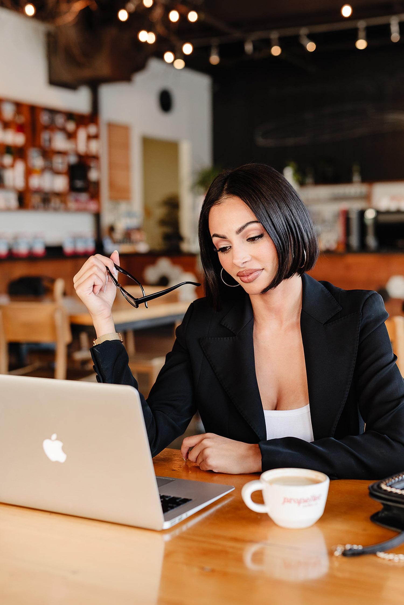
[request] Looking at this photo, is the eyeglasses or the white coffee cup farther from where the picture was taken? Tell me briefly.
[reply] The eyeglasses, it's more distant.
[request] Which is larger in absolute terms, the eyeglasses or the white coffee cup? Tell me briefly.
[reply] Probably the eyeglasses.
